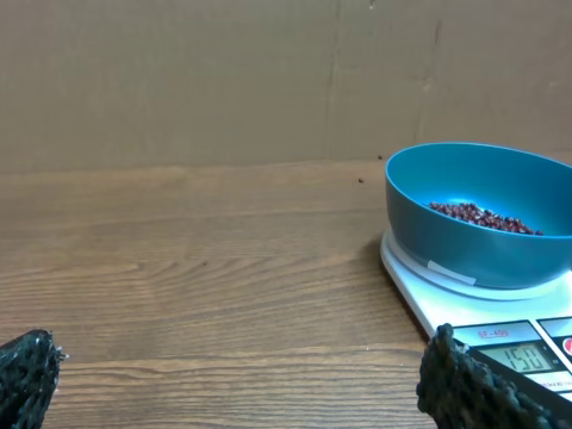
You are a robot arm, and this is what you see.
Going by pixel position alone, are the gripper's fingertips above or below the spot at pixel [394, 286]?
Below.
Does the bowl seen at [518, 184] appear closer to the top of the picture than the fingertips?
Yes.
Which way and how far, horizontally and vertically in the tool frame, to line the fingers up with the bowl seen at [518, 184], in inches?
Right by 10.3 in, down by 2.5 in.
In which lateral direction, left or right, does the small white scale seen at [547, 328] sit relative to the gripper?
Right.
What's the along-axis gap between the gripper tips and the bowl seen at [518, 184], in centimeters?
27.3 cm.
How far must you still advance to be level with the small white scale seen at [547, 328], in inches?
5.8 in.
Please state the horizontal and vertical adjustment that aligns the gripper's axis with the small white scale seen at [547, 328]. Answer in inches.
Right by 8.8 in, down by 5.0 in.
